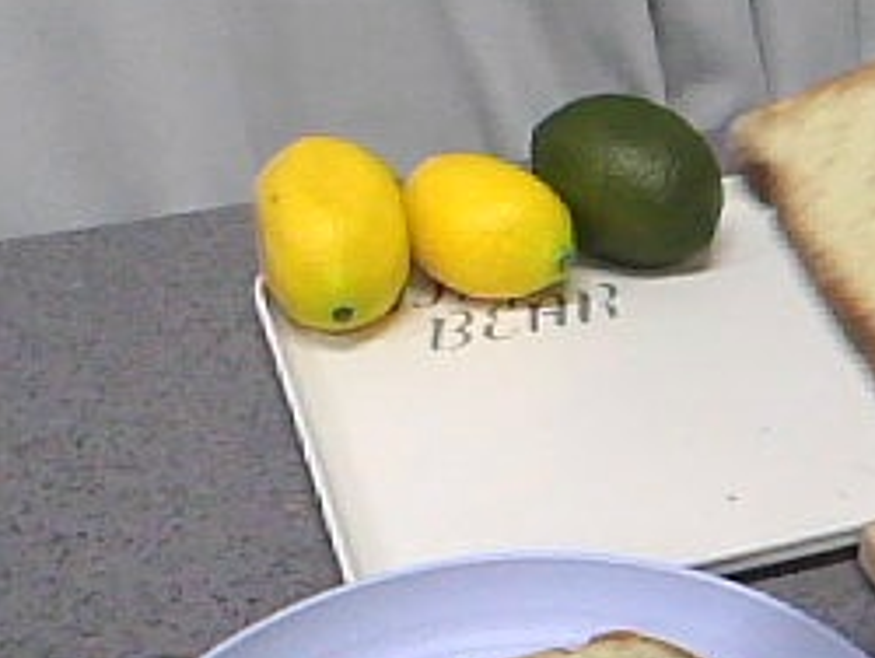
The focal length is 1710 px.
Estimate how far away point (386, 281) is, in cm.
67.2
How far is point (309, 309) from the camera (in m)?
0.667
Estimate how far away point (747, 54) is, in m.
0.850
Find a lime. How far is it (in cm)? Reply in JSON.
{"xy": [628, 166], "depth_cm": 69.1}
